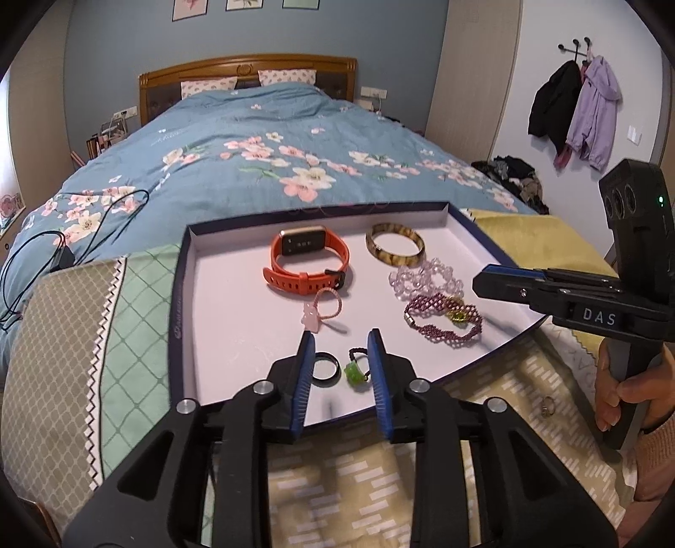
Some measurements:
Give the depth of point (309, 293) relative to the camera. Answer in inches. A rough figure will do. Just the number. 8
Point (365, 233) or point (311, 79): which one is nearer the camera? point (365, 233)
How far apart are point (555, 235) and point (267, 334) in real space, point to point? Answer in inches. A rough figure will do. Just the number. 20
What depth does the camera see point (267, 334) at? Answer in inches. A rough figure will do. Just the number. 7
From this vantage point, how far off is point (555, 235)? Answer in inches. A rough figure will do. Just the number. 14
